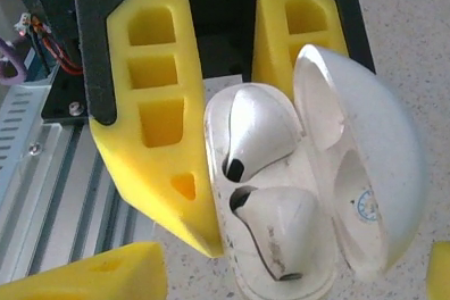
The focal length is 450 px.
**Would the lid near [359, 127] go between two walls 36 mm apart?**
Yes

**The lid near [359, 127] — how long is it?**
About 40 mm

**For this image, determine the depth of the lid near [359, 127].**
About 79 mm

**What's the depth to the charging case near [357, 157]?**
About 81 mm

